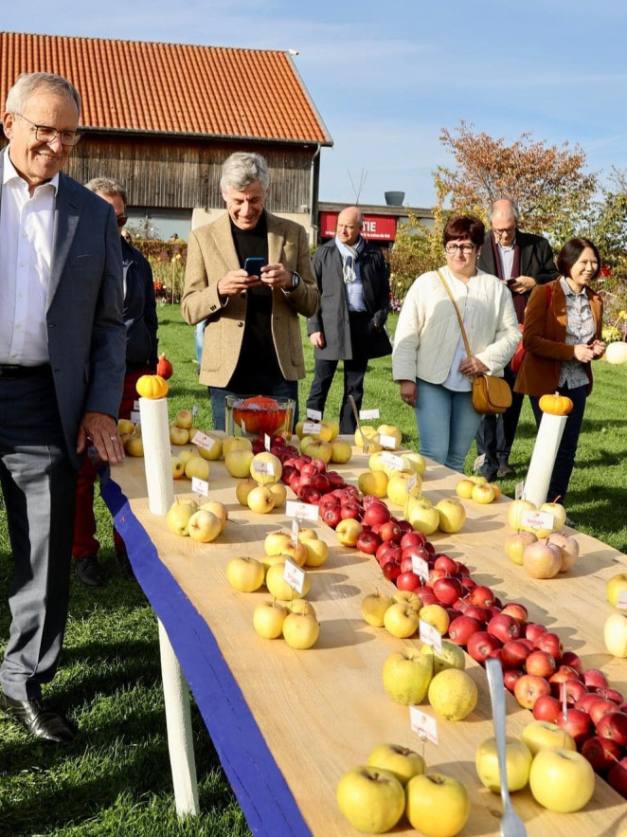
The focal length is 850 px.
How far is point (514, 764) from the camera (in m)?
1.28
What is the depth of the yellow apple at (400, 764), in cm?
126.2
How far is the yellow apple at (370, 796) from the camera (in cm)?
118.4
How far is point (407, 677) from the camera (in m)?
1.52
